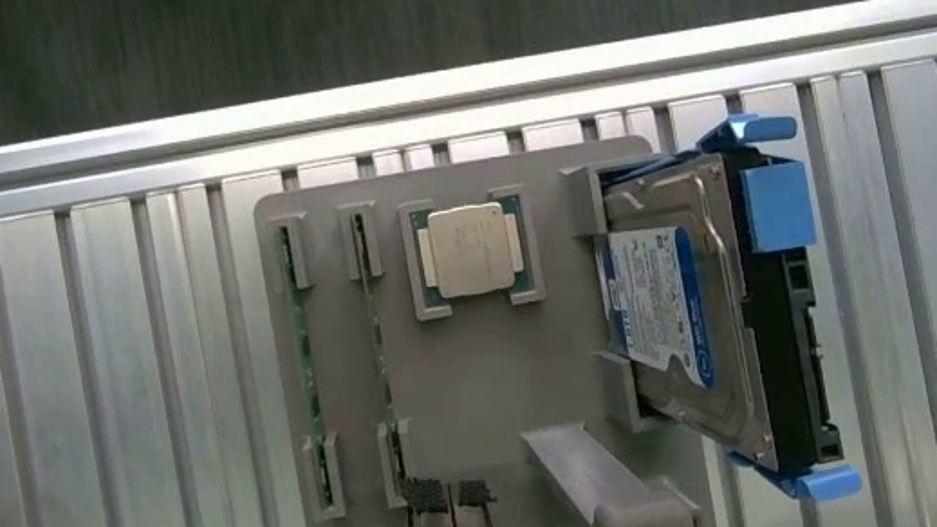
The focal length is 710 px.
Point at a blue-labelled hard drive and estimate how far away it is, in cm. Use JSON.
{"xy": [683, 313], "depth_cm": 26.3}
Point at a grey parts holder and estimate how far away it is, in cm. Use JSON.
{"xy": [466, 392], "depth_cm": 36.1}
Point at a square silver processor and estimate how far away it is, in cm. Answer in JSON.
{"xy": [466, 248], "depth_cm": 35.1}
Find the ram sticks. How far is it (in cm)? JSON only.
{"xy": [306, 354], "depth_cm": 35.5}
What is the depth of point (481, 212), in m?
0.352
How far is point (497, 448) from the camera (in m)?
0.361
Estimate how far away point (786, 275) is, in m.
0.219
